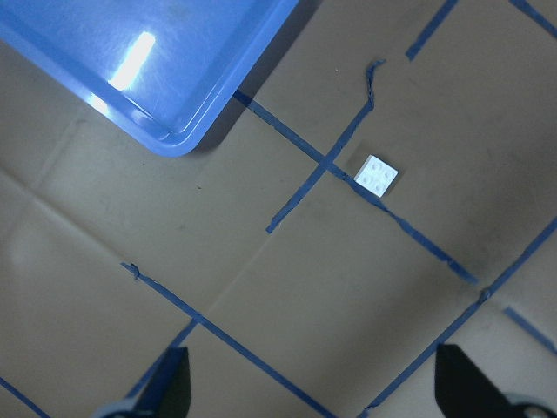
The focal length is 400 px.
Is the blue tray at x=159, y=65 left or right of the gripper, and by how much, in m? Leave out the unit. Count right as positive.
-0.142
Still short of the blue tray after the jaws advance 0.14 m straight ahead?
Yes
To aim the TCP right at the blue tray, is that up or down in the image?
up
